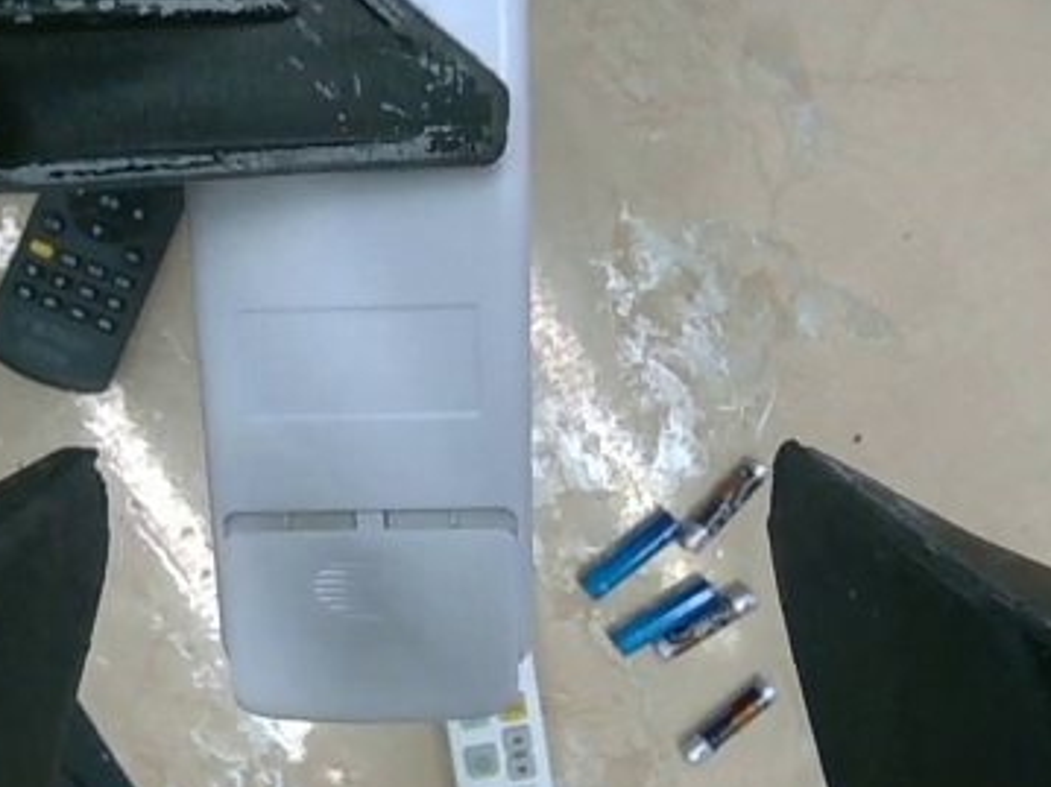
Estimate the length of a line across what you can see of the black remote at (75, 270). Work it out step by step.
Physical size: about 4.5 cm
Edges: (18, 247), (142, 298)
Size in pixels = sqrt((142 - 18)^2 + (298 - 247)^2) = 134 px
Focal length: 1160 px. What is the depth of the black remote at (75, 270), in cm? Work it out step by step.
Depth = focal length * physical size / size in pixels = 1160 * 4.5 / 134 = 39.0 cm
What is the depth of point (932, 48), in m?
0.438
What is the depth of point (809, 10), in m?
0.433
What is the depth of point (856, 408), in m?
0.444
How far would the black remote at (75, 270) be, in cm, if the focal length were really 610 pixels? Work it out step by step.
Depth = focal length * physical size / size in pixels = 610 * 4.5 / 134 = 20.5 cm
